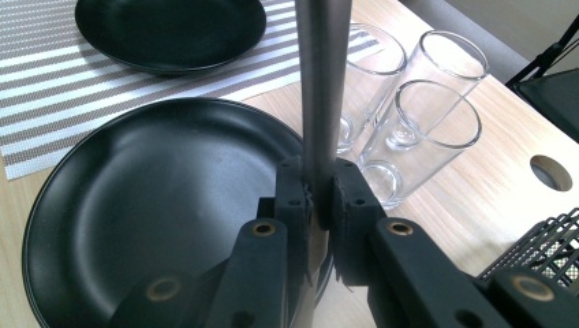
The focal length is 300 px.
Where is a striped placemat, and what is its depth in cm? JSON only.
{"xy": [67, 89], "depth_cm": 29.6}
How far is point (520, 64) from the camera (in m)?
1.449
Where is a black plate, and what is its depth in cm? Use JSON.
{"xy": [170, 37], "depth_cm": 35.2}
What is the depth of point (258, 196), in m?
0.250
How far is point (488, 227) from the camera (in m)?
0.291
